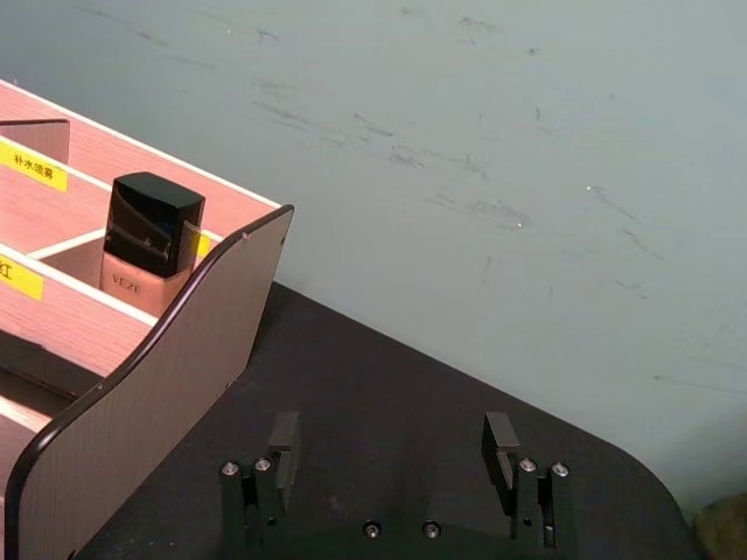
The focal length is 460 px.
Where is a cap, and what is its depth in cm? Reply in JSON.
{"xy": [154, 212], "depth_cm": 21.7}
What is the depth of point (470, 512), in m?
0.31
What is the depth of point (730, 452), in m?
0.44
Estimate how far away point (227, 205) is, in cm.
29.6
